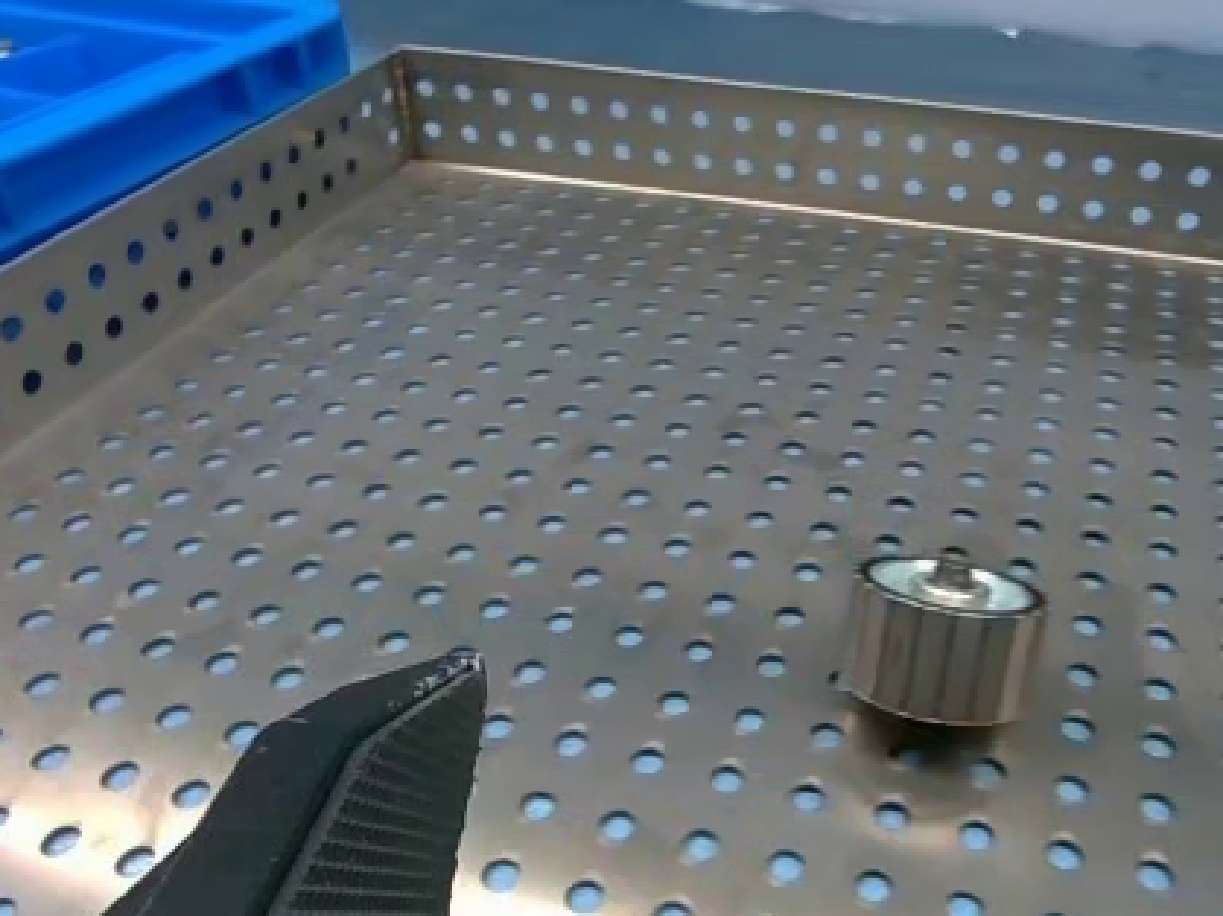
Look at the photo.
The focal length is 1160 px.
The span of the metal roller at (944,631) from edge to edge is 34 mm.
The range from the camera to the metal roller at (944,631) is 208 mm.
